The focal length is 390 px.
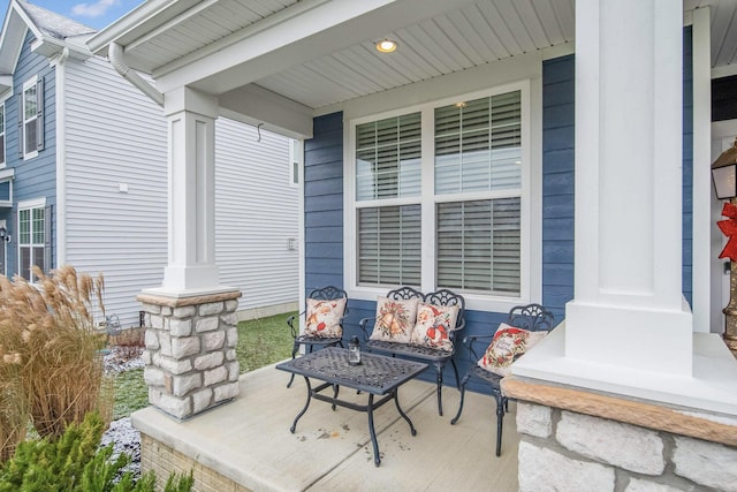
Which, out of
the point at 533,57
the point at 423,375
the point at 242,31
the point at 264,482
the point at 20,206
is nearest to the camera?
the point at 264,482

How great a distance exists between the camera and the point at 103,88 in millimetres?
6387

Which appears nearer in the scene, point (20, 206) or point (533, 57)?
point (533, 57)

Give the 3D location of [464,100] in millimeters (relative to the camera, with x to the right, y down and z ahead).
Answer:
(866, -1306, 3480)

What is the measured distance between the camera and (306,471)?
2.16m

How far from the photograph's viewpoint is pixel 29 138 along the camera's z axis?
6.84 m

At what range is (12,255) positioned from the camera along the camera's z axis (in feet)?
24.9

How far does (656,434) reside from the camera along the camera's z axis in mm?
1083

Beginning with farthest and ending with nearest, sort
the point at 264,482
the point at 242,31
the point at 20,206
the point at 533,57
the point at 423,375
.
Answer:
the point at 20,206, the point at 423,375, the point at 533,57, the point at 242,31, the point at 264,482

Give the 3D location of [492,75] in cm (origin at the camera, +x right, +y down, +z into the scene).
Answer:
(105, -144, 327)

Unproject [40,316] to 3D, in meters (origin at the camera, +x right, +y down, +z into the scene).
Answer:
(-2.08, 0.45, 2.46)

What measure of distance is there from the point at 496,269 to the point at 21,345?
3433 millimetres

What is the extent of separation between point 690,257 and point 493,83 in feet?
6.36

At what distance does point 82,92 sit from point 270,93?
4.29 m

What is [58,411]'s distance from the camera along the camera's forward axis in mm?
2508

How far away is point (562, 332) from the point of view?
1.78 meters

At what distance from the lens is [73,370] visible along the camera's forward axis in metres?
2.54

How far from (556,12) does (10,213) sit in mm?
9634

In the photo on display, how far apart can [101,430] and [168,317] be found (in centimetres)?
86

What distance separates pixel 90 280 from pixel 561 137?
3.62m

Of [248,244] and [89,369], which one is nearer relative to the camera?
[89,369]

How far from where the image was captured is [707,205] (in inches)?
97.2

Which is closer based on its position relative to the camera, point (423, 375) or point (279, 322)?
point (423, 375)
